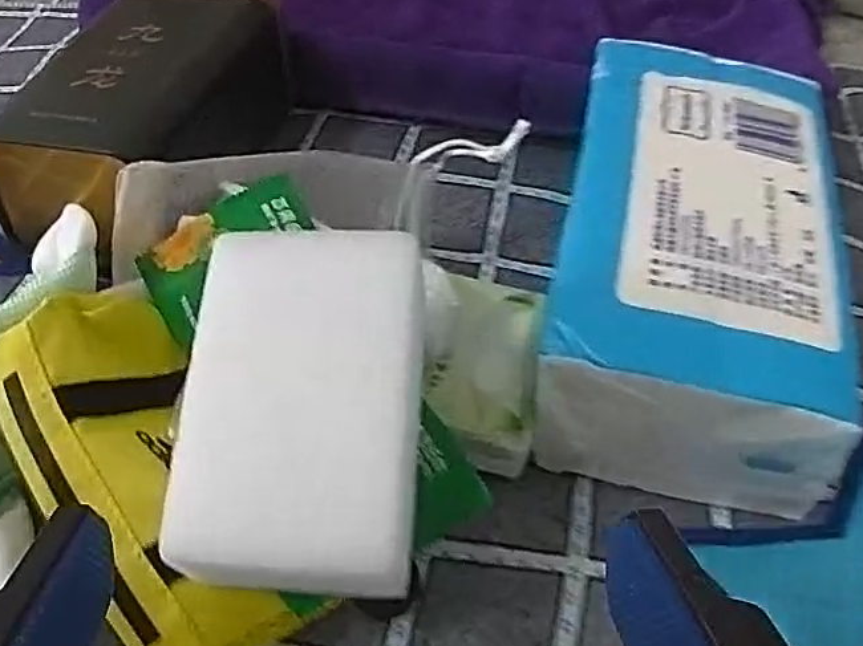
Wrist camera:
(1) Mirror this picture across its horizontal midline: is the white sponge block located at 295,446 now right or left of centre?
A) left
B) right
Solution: A)
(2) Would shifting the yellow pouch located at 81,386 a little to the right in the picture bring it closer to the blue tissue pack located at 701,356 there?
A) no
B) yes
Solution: B)
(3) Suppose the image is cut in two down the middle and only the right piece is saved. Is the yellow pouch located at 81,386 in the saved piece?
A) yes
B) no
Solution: B)
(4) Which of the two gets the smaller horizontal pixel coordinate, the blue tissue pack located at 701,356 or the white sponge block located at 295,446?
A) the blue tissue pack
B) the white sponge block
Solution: B)
